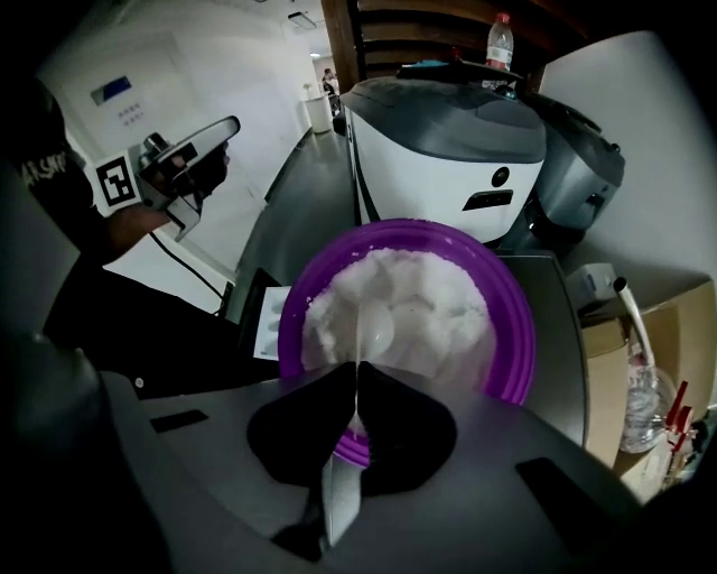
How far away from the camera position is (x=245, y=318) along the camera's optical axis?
0.318 meters

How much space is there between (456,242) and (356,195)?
0.594m

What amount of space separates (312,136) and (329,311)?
13.996 ft

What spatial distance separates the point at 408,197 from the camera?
1.178 feet

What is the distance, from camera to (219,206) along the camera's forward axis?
1280 millimetres

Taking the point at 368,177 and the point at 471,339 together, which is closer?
the point at 471,339

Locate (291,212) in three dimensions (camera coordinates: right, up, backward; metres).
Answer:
(-0.742, 0.780, -1.745)

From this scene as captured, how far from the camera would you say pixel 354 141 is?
16.39 inches

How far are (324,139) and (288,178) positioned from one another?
1436 millimetres

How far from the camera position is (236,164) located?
139.1 cm

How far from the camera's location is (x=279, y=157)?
212.9cm

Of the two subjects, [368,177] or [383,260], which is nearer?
[383,260]

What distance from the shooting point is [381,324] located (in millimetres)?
136

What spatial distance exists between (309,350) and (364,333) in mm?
45

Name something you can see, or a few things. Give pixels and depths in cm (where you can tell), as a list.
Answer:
- pale spoon [375,330]: 13.4 cm
- purple bowl [518,336]
- white detergent powder [436,293]: 13.7 cm

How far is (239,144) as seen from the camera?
1.342 meters

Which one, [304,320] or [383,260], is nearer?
[304,320]

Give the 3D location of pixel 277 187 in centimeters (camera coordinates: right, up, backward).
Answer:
(-112.9, 131.7, -205.5)
